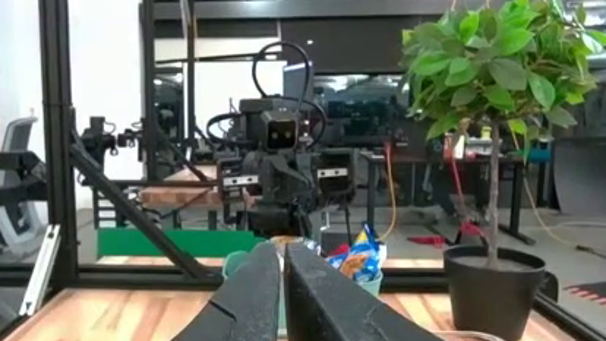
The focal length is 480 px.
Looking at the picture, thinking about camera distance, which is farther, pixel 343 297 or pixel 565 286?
pixel 565 286

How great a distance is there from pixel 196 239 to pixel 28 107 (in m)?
2.33

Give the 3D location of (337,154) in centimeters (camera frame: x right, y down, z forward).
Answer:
(4.4, -2.1, 65.3)

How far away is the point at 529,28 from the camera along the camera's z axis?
1.828 feet

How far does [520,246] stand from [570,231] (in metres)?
0.71

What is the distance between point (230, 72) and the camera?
11.763ft

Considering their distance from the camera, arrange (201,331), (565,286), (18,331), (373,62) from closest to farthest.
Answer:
(201,331) → (18,331) → (565,286) → (373,62)

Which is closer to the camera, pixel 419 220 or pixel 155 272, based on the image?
pixel 155 272

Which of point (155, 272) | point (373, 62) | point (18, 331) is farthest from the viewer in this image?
point (373, 62)

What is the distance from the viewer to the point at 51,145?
2.283 feet

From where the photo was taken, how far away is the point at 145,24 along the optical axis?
9.904ft

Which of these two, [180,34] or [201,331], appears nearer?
[201,331]

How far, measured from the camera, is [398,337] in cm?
6.7

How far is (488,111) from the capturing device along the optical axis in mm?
566

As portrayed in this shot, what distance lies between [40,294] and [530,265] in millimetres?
666

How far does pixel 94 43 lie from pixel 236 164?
312.1 cm

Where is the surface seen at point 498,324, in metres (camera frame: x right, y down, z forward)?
(0.234, 0.186, 0.604)

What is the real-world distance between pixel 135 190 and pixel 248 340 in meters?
1.95

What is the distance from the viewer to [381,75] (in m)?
3.67

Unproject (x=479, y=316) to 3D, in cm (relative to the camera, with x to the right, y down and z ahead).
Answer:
(21.4, 18.0, 61.0)

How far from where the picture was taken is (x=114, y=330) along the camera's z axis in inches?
23.27

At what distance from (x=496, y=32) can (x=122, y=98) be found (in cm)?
315.7

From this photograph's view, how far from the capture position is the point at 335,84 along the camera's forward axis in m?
3.64
